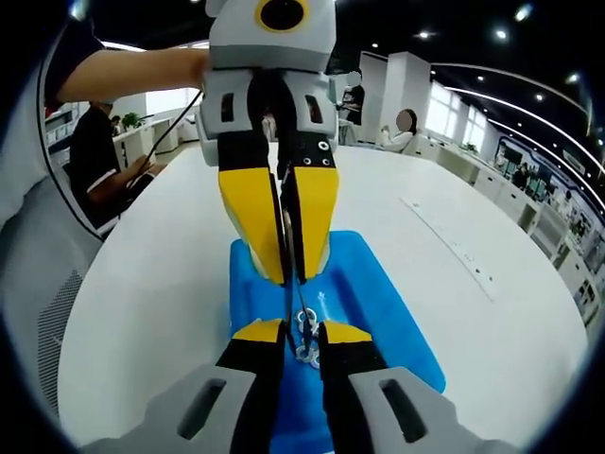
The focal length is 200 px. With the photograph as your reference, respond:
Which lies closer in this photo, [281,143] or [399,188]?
[281,143]

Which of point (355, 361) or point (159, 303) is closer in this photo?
point (355, 361)

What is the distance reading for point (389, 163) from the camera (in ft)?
2.113

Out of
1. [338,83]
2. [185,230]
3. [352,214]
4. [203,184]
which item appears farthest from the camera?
[338,83]

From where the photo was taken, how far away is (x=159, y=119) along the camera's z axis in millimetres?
2955

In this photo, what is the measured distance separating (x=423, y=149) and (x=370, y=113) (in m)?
1.675

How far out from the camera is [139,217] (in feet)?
0.866

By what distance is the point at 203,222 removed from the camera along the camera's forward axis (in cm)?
27.0

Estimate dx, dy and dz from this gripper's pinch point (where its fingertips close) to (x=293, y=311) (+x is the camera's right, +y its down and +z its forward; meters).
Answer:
(-0.014, 0.011, 0.047)

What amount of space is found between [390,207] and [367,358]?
13.54 inches

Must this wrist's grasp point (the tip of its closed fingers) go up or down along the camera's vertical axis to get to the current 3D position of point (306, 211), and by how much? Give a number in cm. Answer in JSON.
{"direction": "up", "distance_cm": 7.0}

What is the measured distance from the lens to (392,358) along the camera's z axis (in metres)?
0.125

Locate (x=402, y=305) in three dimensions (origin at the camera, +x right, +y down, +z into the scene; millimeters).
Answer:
(72, 54, 128)

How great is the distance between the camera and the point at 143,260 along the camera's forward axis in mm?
194

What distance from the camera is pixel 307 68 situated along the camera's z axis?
10.1 centimetres

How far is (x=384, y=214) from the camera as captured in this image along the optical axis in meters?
0.338

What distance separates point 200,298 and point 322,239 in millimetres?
156

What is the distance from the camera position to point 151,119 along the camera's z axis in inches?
110.06

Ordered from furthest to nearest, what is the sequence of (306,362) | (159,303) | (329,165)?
(159,303) > (306,362) > (329,165)

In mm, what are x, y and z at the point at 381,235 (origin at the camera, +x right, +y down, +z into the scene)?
(115, 5, 286)

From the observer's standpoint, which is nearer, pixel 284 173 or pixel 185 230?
pixel 284 173

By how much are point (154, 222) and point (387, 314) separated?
0.339 metres

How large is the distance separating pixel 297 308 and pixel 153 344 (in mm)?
144

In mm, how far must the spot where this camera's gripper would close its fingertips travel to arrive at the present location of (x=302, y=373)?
48

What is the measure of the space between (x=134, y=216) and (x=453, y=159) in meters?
3.216

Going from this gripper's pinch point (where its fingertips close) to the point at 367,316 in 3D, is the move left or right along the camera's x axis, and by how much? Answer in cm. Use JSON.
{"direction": "right", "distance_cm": 5.3}

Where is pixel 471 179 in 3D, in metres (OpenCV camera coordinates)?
(2.440, -0.769, 2.099)
